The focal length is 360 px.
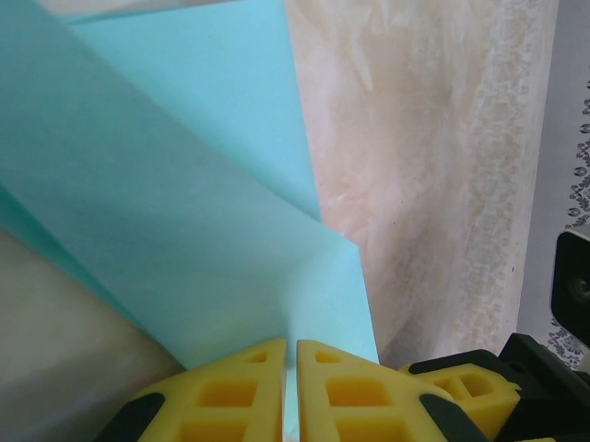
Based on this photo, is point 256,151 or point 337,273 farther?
point 337,273

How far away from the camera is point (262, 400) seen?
0.206 feet

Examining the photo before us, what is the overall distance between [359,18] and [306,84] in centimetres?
3.5

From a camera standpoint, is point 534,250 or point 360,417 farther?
point 534,250

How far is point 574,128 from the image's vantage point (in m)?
0.503

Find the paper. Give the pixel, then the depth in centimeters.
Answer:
(184, 184), 6.8 centimeters

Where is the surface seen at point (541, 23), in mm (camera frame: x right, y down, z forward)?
(252, -200, 358)

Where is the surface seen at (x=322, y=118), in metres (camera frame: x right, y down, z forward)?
(0.009, -0.030, 0.104)

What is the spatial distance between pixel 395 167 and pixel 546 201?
1.643ft

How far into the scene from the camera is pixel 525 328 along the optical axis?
22.11 inches

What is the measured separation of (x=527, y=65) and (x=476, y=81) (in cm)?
17.4

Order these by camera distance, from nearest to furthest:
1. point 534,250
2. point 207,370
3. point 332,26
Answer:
point 207,370 → point 332,26 → point 534,250

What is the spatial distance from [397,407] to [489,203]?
0.268m

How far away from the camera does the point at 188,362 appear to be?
2.96 inches

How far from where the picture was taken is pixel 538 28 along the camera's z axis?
351 millimetres

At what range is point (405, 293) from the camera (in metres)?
0.172

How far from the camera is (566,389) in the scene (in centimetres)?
12.1

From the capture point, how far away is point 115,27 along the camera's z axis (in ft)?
0.187
